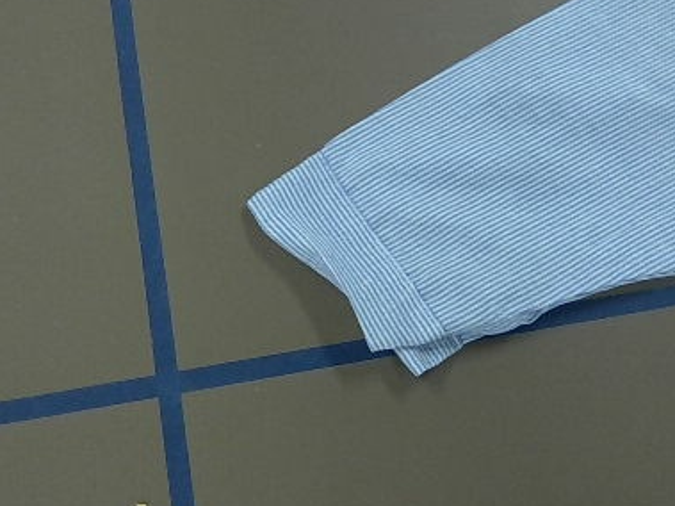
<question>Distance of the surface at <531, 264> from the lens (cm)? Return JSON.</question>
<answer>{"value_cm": 39.2}</answer>
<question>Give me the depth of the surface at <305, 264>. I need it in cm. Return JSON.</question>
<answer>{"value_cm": 39.4}</answer>
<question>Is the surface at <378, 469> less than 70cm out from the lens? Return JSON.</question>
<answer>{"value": true}</answer>
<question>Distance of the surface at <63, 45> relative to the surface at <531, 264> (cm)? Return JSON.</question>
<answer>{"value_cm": 25.3}</answer>
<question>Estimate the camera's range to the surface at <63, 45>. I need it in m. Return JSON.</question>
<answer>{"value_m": 0.409}</answer>
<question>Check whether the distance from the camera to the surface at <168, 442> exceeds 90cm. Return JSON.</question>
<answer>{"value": false}</answer>
